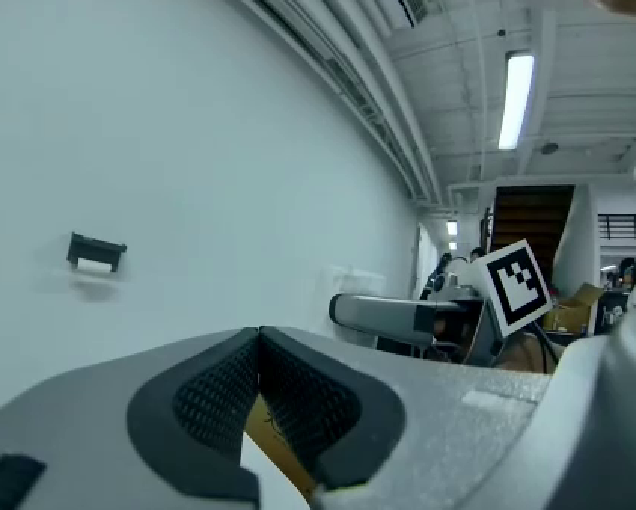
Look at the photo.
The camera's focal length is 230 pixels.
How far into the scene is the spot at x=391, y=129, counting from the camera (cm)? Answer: 216.6 cm.
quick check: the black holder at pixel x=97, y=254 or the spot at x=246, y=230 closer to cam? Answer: The black holder at pixel x=97, y=254.
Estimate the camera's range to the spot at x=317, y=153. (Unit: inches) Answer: 59.7 in.
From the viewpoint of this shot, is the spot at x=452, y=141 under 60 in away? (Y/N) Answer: N.
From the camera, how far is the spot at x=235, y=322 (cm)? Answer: 108.3 cm.
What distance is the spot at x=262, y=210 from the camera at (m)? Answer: 1.144 m.
